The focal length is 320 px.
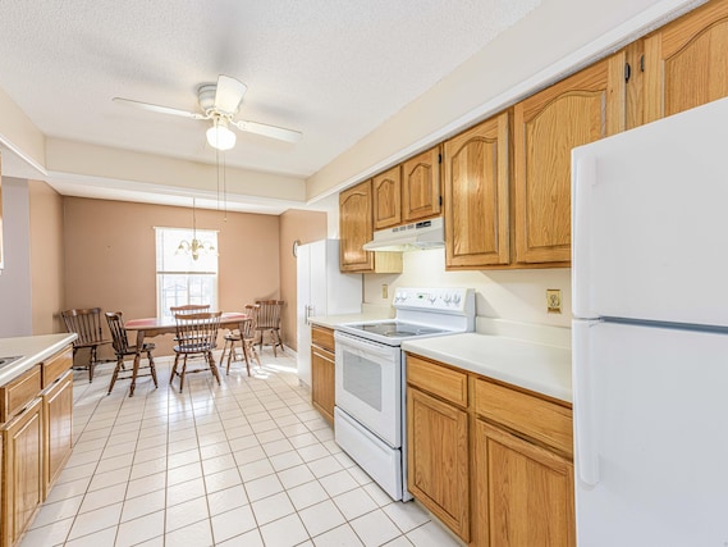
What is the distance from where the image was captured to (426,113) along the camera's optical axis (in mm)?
2103

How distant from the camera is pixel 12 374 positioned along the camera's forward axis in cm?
137

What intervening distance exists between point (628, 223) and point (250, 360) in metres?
4.83

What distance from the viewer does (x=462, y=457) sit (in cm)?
147

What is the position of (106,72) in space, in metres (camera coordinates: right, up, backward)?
(-1.48, 1.16, -1.84)

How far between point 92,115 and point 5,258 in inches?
87.2

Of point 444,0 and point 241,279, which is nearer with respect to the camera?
point 444,0

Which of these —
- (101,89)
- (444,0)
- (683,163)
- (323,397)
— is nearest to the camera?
(683,163)

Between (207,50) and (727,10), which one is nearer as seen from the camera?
(727,10)

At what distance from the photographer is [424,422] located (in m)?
1.70

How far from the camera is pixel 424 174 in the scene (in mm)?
2187

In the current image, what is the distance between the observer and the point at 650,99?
1.14 metres

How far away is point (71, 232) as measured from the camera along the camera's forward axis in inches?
176

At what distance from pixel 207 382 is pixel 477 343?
347 centimetres

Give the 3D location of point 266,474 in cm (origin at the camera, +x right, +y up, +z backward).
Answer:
(-63, -130, -209)

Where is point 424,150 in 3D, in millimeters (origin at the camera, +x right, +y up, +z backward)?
(404, 829, -2185)

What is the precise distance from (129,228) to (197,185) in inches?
99.4

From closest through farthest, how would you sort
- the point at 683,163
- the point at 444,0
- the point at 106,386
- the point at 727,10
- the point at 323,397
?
the point at 683,163
the point at 727,10
the point at 444,0
the point at 323,397
the point at 106,386

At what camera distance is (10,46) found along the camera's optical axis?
5.28 ft

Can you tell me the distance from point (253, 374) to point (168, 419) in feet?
4.44

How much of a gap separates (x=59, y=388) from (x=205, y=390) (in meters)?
1.85

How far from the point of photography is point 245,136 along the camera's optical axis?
106 inches

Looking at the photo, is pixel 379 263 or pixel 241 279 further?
pixel 241 279
